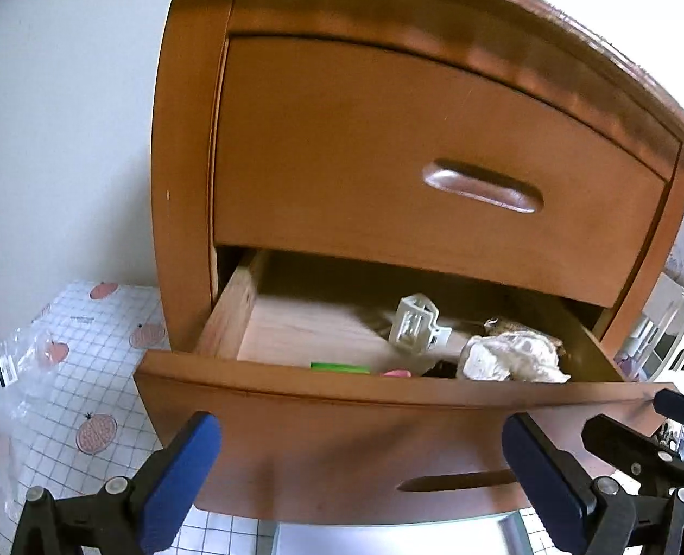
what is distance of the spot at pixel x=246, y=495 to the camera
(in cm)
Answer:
approx. 17.7 centimetres
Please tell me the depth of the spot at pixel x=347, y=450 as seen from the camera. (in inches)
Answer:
approx. 6.0 inches
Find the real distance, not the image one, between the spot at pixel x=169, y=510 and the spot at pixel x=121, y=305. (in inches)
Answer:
approx. 25.4 inches
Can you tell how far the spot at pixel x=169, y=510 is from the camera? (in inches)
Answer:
approx. 2.5 inches
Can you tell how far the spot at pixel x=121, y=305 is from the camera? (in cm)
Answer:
approx. 57.0 centimetres
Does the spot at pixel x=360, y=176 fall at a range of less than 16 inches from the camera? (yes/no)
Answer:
yes
